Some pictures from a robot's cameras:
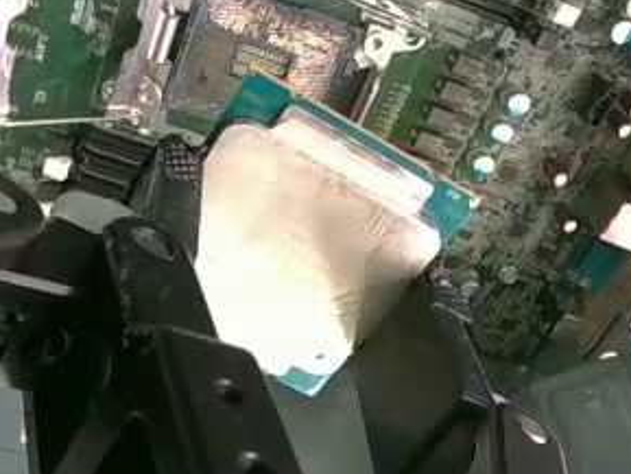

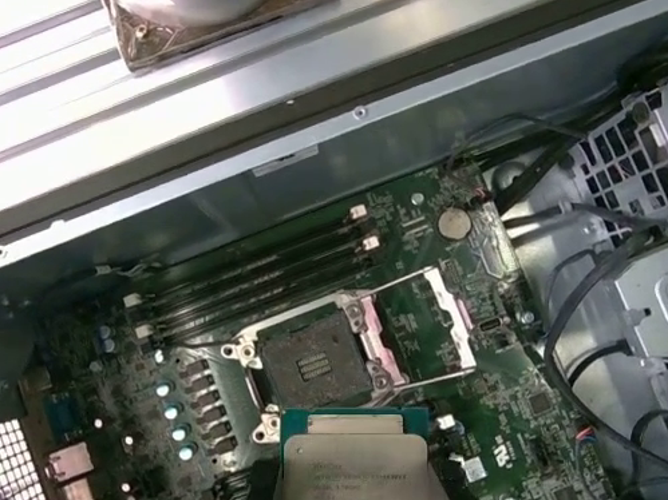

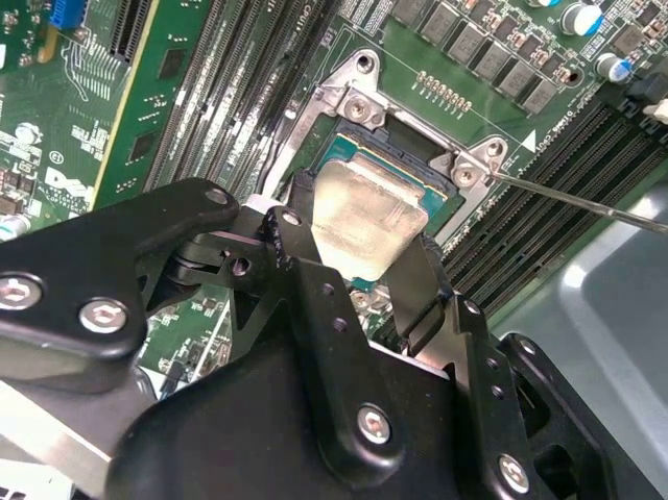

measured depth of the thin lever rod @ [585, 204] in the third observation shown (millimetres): 111
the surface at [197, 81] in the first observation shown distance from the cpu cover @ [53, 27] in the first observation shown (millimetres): 54
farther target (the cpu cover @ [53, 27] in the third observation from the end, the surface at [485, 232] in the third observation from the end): surface at [485, 232] in the third observation from the end
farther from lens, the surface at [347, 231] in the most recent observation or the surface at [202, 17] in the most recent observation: surface at [347, 231] in the most recent observation
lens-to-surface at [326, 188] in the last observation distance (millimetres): 142
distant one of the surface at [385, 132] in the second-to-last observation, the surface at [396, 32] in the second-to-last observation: surface at [396, 32] in the second-to-last observation
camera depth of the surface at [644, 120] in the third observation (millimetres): 131
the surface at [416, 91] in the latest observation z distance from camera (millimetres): 138
